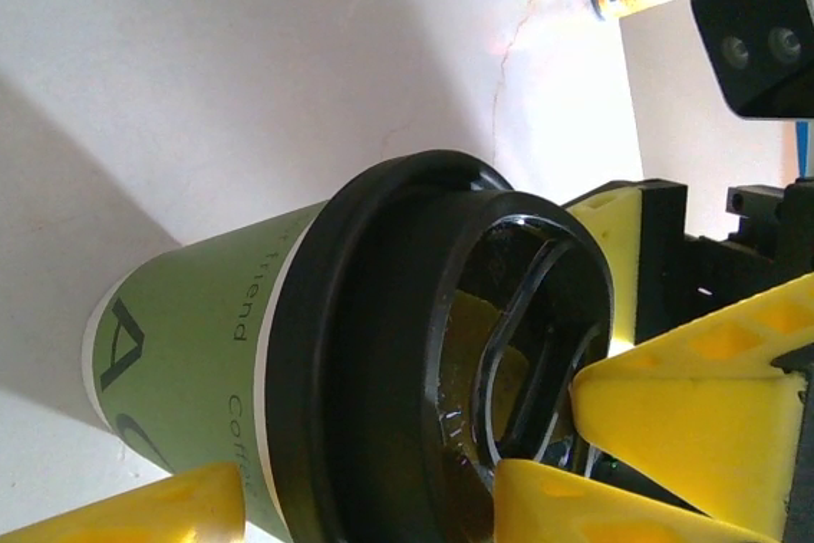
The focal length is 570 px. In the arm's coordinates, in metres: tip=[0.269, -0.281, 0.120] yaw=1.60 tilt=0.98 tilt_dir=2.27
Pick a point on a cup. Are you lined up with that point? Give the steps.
Cup: at (211, 368)
Where the gripper would land if lowered vertically: (364, 490)
Gap right in the picture ~ -0.013 m
Gap up in the picture ~ 0.020 m
Picture right, in the arm's axes = (cos(yaw), sin(yaw)) = (cos(1.60), sin(1.60)) = (-0.029, 1.000)
Picture up, in the arm's axes = (-sin(yaw), cos(yaw)) = (-1.000, -0.029)
Move = gap right * picture right + gap up * picture up = -0.013 * (-0.029, 1.000) + 0.020 * (-1.000, -0.029) = (-0.020, -0.014) m
New position = tip + move = (0.269, -0.281) + (-0.020, -0.014) = (0.249, -0.295) m
Distance to move = sqrt((-0.020)**2 + (-0.014)**2) = 0.024 m
Lined up (within 0.02 m)? 0.024 >= 0.02, so no
